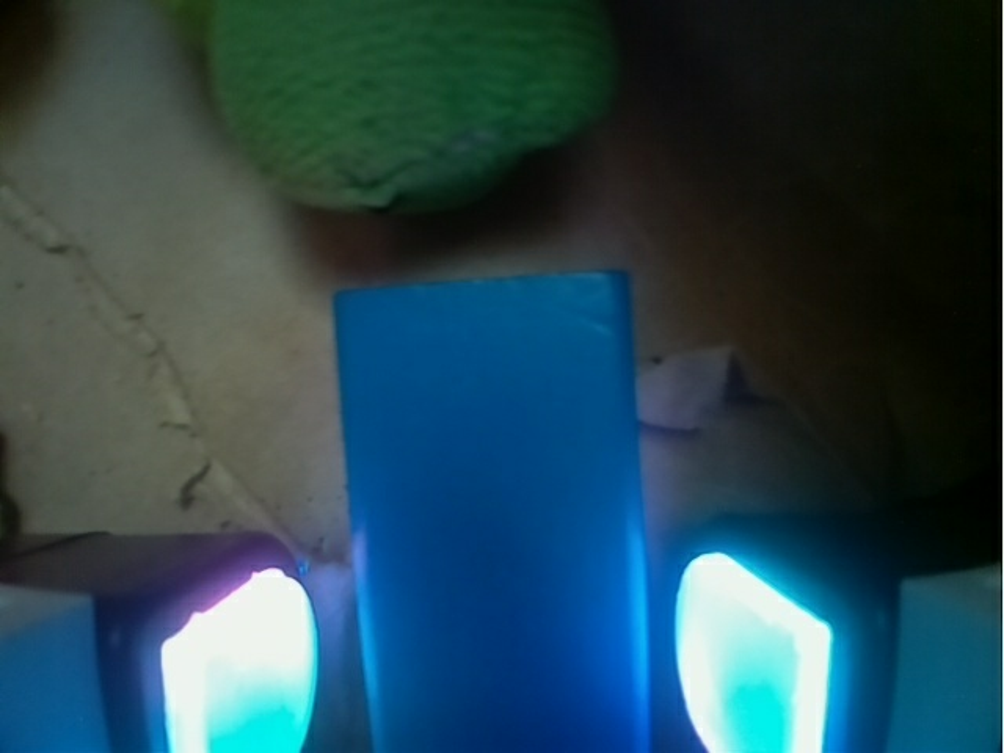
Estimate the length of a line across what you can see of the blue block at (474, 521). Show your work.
Real size ≈ 3.1 cm
Edges: (353, 530), (642, 510)
Size in the image = sqrt((642 - 353)^2 + (530 - 510)^2) = 290 px
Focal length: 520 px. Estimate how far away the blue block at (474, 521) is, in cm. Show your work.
Distance from the camera = focal length * real size / size in the image = 520 * 3.1 / 290 = 5.6 cm
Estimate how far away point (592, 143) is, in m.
0.073
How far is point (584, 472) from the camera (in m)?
0.054
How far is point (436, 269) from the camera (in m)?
0.075
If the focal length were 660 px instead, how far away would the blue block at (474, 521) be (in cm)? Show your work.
Distance from the camera = focal length * real size / size in the image = 660 * 3.1 / 290 = 7.1 cm
